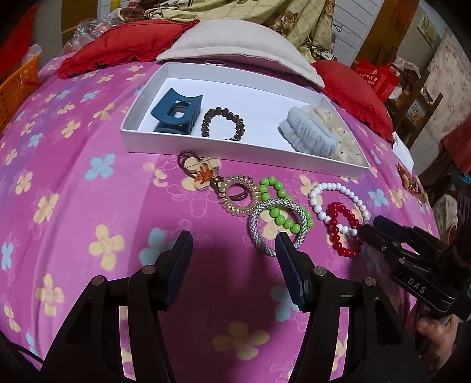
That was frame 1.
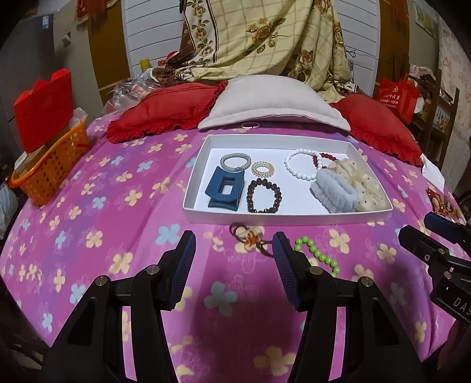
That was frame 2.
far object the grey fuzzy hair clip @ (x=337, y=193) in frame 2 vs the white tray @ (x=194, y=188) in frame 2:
white tray
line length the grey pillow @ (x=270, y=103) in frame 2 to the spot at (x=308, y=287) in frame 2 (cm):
45.1
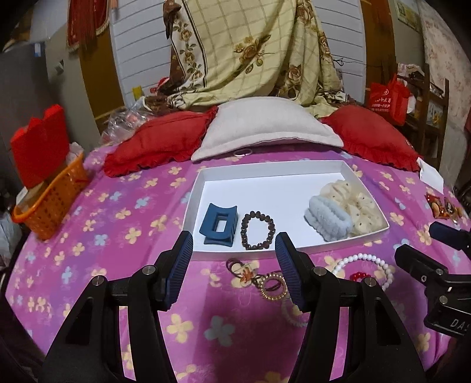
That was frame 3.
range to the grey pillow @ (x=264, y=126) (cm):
44.6
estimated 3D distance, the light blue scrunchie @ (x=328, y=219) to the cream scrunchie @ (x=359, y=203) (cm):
9.2
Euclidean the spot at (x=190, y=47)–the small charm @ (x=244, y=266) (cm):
106.9
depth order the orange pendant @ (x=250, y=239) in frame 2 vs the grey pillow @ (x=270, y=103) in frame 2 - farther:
grey pillow
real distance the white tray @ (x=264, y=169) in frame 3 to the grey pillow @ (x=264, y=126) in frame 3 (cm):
13.6
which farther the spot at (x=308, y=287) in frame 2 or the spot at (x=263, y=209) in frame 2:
spot at (x=263, y=209) in frame 2
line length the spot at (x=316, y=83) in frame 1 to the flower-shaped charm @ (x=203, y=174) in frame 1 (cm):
41.3
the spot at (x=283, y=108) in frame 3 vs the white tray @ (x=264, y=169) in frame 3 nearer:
white tray @ (x=264, y=169) in frame 3
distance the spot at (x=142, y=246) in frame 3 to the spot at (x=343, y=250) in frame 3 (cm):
33.2
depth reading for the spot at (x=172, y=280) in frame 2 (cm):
7.3
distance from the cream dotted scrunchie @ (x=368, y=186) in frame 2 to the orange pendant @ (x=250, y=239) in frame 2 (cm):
22.5
